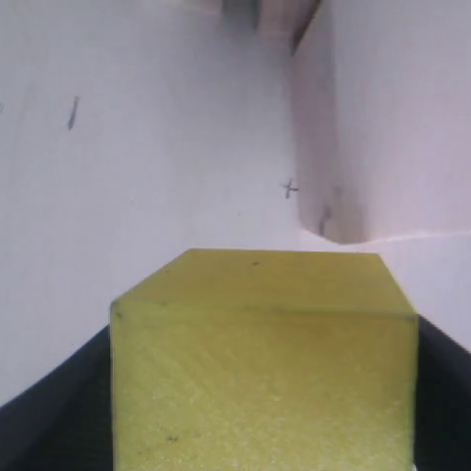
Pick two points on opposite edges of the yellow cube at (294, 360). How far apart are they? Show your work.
True span ≈ 5.4 cm
Edges: (113, 360), (415, 360)
Span in the image = 415 - 113 = 302 px
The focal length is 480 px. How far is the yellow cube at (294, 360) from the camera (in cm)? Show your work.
Distance = focal length * true span / span in the image = 480 * 5.4 / 302 = 8.6 cm
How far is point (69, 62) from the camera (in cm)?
22.4
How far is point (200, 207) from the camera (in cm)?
23.2
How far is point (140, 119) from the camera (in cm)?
22.7
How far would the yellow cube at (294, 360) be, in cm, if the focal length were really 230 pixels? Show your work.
Distance = focal length * true span / span in the image = 230 * 5.4 / 302 = 4.1 cm
